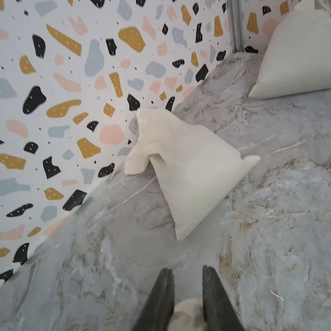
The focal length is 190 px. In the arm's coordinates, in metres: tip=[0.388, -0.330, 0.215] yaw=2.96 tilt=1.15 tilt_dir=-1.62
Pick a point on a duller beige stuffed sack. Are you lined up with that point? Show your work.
Duller beige stuffed sack: at (305, 51)
Where the gripper would land if lowered straight down: (234, 307)
Gap right in the picture ≈ 0.204 m
Gap up in the picture ≈ 0.373 m
Picture right, in the arm's axes = (cos(yaw), sin(yaw)) = (cos(2.96), sin(2.96)) = (-0.984, 0.181)
Picture up, in the arm's axes = (-sin(yaw), cos(yaw)) = (-0.181, -0.984)
Move = gap right · picture right + gap up · picture up = 0.204 · (-0.984, 0.181) + 0.373 · (-0.181, -0.984) = (-0.268, -0.330) m
New position = tip + move = (0.388, -0.330) + (-0.268, -0.330) = (0.120, -0.660) m
Distance to move = √((-0.268)² + (-0.330)²) = 0.425 m
Lined up (within 0.02 m)? 0.425 ≥ 0.02, so no
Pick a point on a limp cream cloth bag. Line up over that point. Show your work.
Limp cream cloth bag: at (184, 172)
Where the gripper would land if lowered straight down: (234, 307)
Gap right in the picture ≈ -0.041 m
Gap up in the picture ≈ 0.157 m
Picture right, in the arm's axes = (cos(yaw), sin(yaw)) = (cos(2.96), sin(2.96)) = (-0.984, 0.181)
Picture up, in the arm's axes = (-sin(yaw), cos(yaw)) = (-0.181, -0.984)
Move = gap right · picture right + gap up · picture up = -0.041 · (-0.984, 0.181) + 0.157 · (-0.181, -0.984) = (0.012, -0.162) m
New position = tip + move = (0.388, -0.330) + (0.012, -0.162) = (0.400, -0.492) m
Distance to move = √(0.012² + (-0.162)²) = 0.162 m
Lined up already (within 0.02 m)? 0.162 ≥ 0.02, so no
